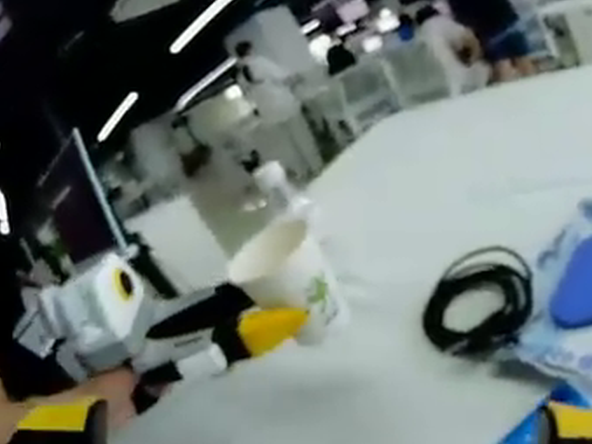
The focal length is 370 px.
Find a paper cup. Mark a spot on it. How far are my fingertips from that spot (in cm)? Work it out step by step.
Where the fingertips would meet: at (346, 395), depth ≈ 12.8 cm
Paper cup: at (294, 268), depth ≈ 24.5 cm
Forward = object depth − fingertip depth = 24.5 − 12.8 = 11.7 cm
Right of the fingertips ≈ -2.6 cm
Down from the fingertips ≈ -3.9 cm
Distance = √(forward² + right² + down²) = √(11.7² + (-2.6)² + (-3.9)²) = 12.6 cm
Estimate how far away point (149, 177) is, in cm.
523.5
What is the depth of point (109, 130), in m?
4.892
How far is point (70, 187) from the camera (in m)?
0.603
